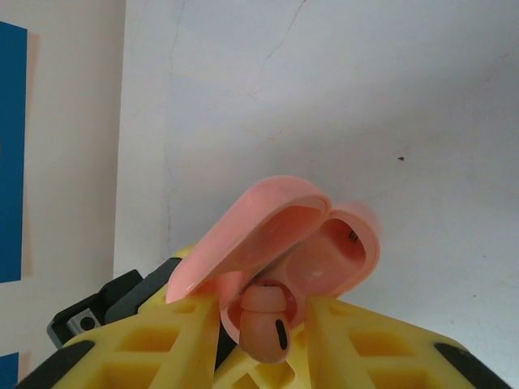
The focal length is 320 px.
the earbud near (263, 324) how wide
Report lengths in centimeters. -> 1.4 centimeters
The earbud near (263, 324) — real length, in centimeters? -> 2.1 centimeters
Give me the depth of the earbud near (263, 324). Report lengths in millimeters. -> 90 millimeters
